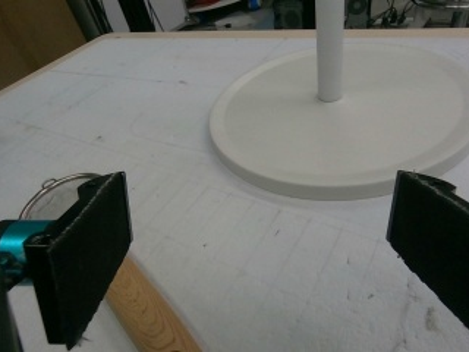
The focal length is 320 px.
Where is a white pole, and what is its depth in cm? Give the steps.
Location: (331, 69)
Edges: (317, 51), (342, 51)
Size in pixels = 342 − 317 = 25 px
Physical size ≈ 1.8 cm
Depth = focal length × physical size / size in pixels = 320 × 1.8 / 25 = 23.0 cm
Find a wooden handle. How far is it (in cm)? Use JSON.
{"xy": [153, 326], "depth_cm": 15.4}
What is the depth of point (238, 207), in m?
0.212
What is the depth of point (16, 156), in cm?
34.1
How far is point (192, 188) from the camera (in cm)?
23.6
